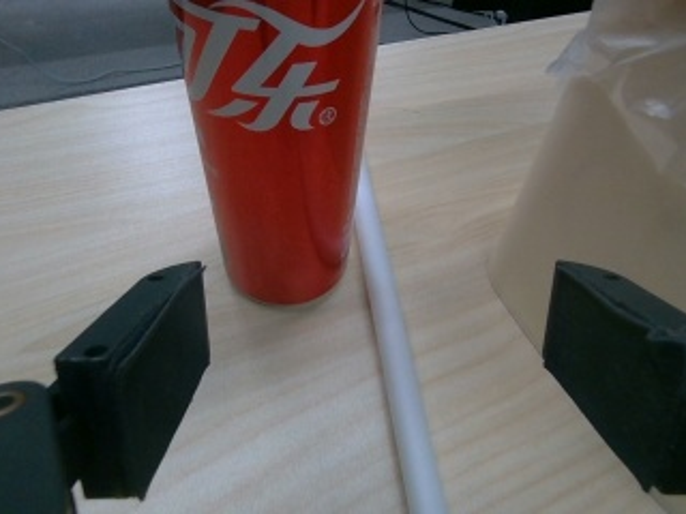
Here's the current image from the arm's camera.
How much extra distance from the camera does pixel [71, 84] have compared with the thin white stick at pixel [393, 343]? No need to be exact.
Estimated 1.18 metres.

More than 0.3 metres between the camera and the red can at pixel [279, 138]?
No.

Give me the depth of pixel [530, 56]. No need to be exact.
That's 0.36 metres.

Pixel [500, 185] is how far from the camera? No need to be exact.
It's about 0.26 metres away.

